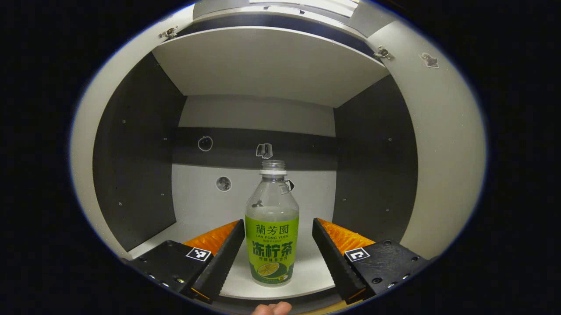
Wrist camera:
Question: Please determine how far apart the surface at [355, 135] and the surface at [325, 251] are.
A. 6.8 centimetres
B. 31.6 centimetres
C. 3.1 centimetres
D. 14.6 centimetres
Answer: B

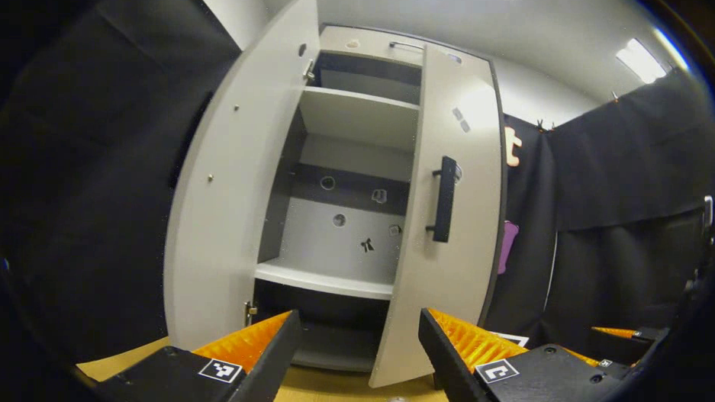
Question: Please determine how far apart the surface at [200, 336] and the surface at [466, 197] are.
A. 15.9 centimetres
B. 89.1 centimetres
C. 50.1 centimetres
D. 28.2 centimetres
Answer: C

